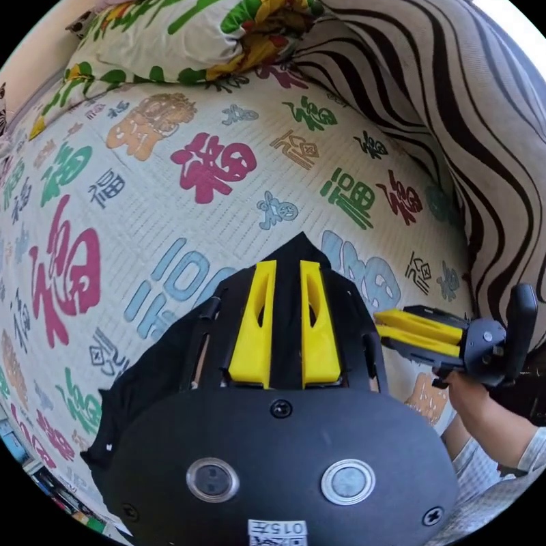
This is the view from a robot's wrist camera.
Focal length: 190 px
Let me know the depth of the spot at <291, 163>. A rough figure will do.
31 cm
If you measured straight from the spot at <291, 163> to the spot at <424, 119> with a ruler, what would you get? A rough figure will do.
28 cm
Which of these two is further from the camera: the spot at <205, 193>, the spot at <393, 232>?
The spot at <393, 232>
Find the distance between the spot at <308, 210> and the camera. A rough figure will do.
30 cm
Let me know the depth of the spot at <198, 136>. A rough figure will do.
29 cm
